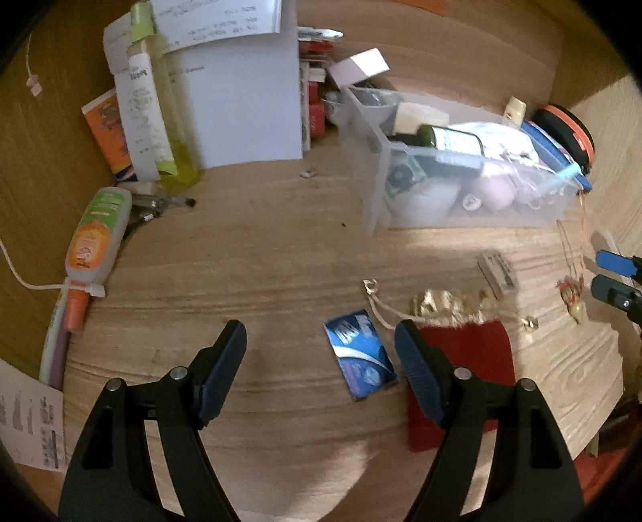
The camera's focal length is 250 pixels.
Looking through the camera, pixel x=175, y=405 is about 2.1 inches away.
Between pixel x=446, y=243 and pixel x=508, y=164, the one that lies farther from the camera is pixel x=446, y=243.
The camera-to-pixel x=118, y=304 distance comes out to 5.6 inches.
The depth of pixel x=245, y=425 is 4.1 inches.
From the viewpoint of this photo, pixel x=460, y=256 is 6.8 inches away.
